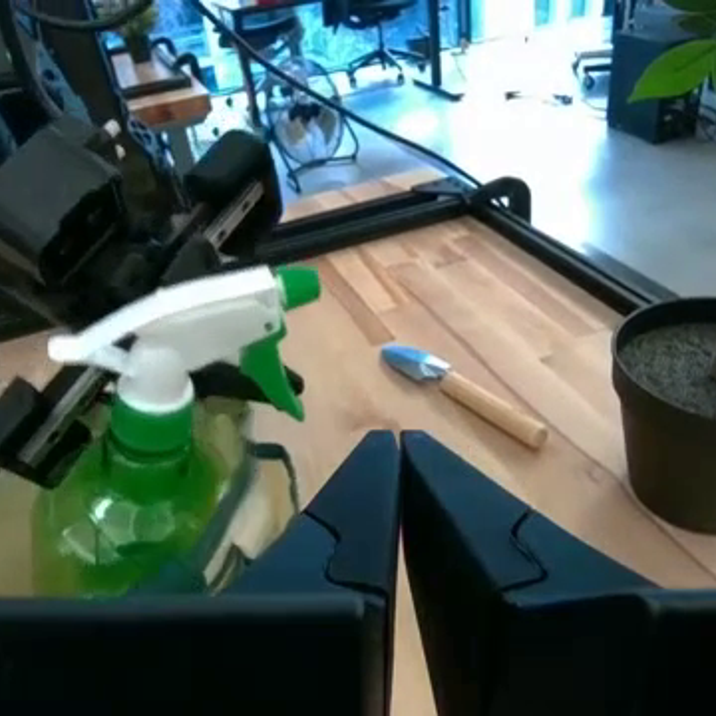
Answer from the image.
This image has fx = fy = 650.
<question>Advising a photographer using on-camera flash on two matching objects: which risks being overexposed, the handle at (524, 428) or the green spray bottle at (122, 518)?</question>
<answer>the green spray bottle</answer>
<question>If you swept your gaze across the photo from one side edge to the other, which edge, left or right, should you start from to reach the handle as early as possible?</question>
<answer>right</answer>
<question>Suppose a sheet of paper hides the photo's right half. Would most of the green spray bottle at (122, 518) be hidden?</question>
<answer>no</answer>
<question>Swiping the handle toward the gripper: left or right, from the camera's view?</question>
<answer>left</answer>
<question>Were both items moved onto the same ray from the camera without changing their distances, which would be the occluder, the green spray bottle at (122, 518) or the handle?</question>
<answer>the green spray bottle</answer>
